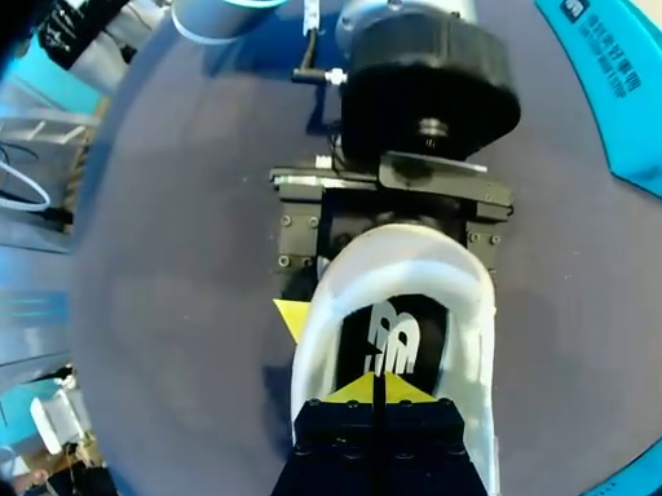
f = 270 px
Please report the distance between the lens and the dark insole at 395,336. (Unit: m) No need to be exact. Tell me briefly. About 0.14 m.
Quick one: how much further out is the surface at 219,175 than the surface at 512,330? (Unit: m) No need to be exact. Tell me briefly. Approximately 0.04 m.
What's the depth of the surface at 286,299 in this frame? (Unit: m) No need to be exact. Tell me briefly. It's roughly 0.13 m from the lens.
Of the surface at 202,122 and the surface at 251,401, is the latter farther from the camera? no
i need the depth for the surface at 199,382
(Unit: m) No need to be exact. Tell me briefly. The camera is 0.19 m from the surface at 199,382.
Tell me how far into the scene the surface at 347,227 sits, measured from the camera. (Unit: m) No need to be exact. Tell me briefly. 0.19 m from the camera.
